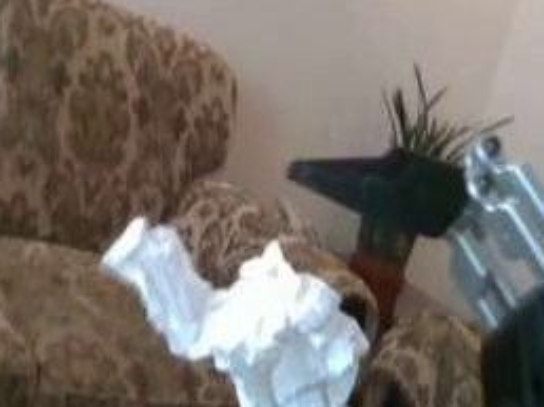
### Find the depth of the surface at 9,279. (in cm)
153.5 cm.

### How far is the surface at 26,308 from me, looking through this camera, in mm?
1436 mm.

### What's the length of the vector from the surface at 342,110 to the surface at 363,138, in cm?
12.1 cm.

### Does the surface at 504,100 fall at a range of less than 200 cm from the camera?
No.

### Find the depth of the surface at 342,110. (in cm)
285.4 cm.

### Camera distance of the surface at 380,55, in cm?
290.8 cm.

